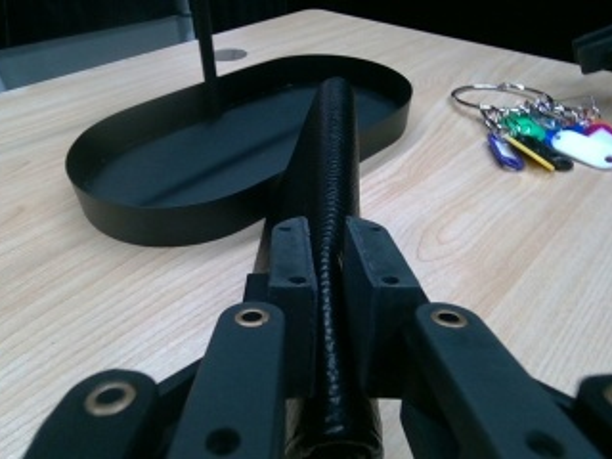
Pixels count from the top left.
<question>Depth estimate for the spot at pixel (540, 217), please. Report lengths in cm.</question>
<answer>27.8 centimetres</answer>
<question>Depth estimate for the spot at pixel (488, 64), please. Report lengths in cm.</question>
<answer>50.0 centimetres</answer>
<question>Depth estimate for the spot at pixel (515, 157), please. Report lengths in cm.</question>
<answer>32.3 centimetres</answer>
